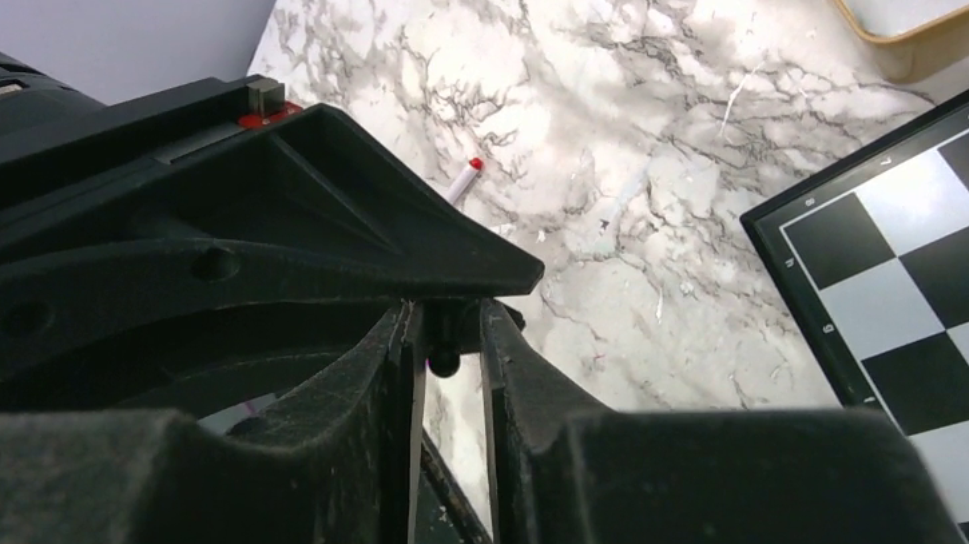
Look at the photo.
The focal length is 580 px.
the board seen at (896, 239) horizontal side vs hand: Right
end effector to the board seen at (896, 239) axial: 0.066 meters
